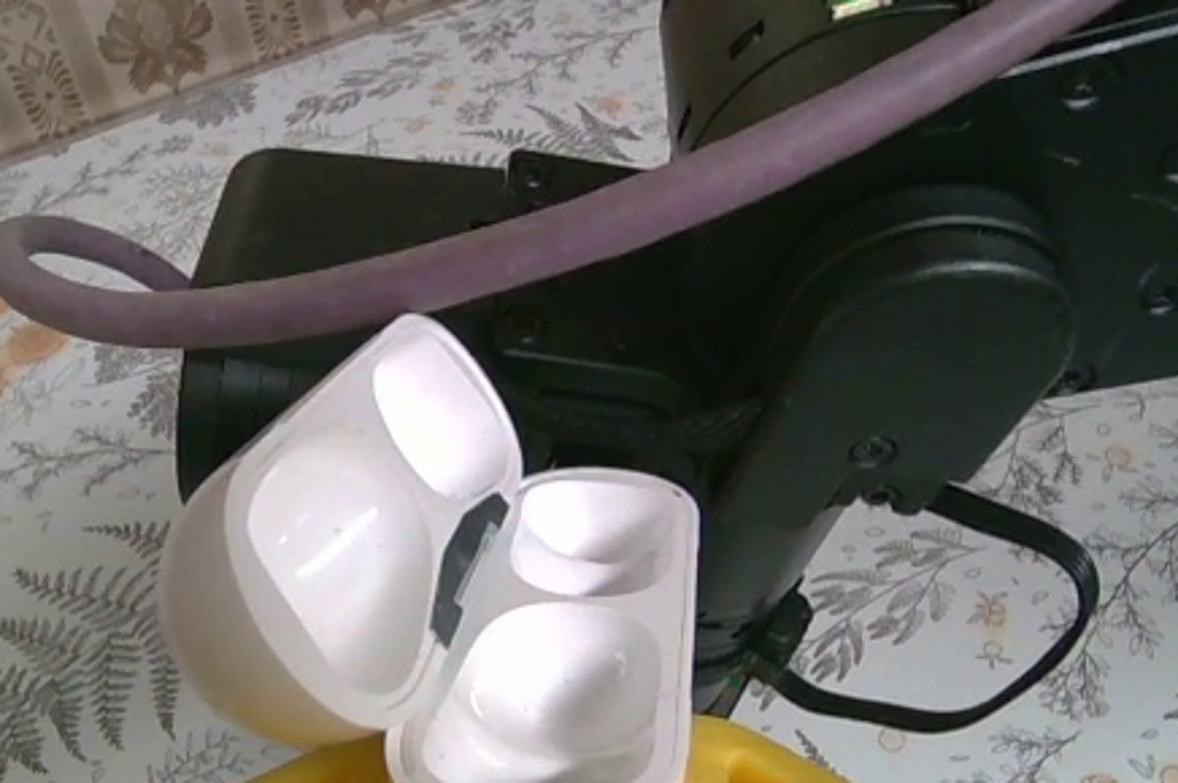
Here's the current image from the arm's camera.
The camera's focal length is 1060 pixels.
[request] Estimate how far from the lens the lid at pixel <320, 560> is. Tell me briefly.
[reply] Looks like 7.6 cm.
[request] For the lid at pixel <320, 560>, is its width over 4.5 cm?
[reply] nope
